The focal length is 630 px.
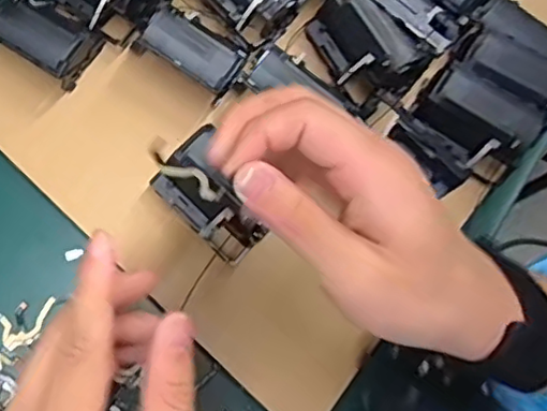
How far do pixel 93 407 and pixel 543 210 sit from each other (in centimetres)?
119.6

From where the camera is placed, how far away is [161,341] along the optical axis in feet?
0.895

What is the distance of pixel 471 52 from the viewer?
43.3cm

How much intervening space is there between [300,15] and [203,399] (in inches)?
9.99

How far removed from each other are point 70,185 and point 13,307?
8.0cm

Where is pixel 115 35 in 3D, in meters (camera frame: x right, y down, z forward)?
(-0.103, -0.111, 0.396)

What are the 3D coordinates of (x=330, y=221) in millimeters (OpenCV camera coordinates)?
(22, 5, 290)

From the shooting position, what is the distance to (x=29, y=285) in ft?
1.213

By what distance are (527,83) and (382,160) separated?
189mm

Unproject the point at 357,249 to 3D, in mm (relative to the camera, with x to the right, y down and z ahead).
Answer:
(32, 17, 289)

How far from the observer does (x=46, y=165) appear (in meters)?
0.377

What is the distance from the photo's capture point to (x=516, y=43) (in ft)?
1.437

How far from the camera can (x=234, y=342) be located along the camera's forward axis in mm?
391

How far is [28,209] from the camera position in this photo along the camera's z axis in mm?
378

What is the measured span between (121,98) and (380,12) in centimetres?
17.6

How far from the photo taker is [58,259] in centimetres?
37.6

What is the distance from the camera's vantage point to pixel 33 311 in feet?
1.201

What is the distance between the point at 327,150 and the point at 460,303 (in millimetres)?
84
